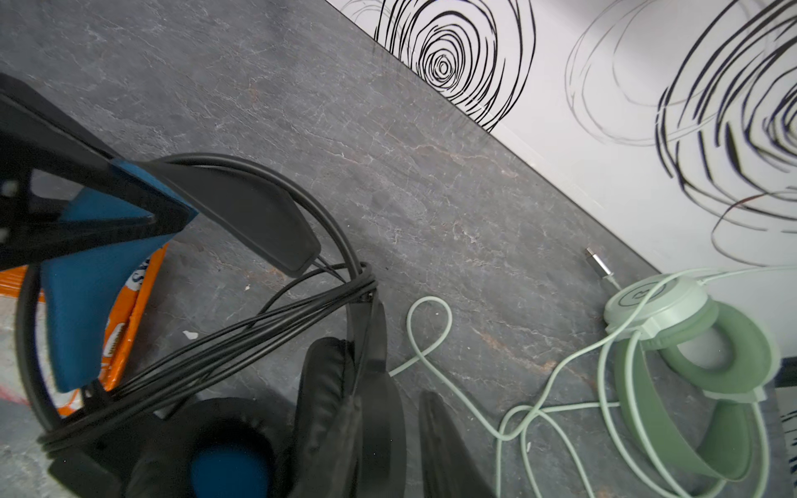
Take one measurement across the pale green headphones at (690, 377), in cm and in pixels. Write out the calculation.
Actual size: about 16.6 cm
Opposite edges: (667, 462), (713, 300)
Size in the image = sqrt((713 - 667)^2 + (462 - 300)^2) = 168 px
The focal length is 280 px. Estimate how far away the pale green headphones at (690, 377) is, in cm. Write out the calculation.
Depth = focal length * actual size / size in the image = 280 * 16.6 / 168 = 27.7 cm
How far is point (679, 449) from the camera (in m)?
0.267
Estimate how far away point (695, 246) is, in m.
0.456
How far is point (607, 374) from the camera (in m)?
0.339
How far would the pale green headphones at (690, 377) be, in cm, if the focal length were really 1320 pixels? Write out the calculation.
Depth = focal length * actual size / size in the image = 1320 * 16.6 / 168 = 130.4 cm
